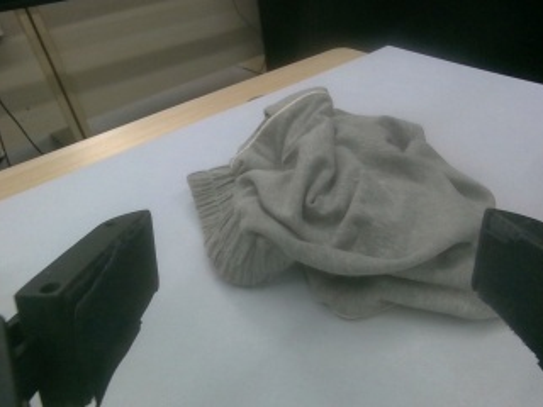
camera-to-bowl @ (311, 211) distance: bowl not visible
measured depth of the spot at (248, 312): 232 mm
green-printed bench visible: 0
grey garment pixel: (341, 199)
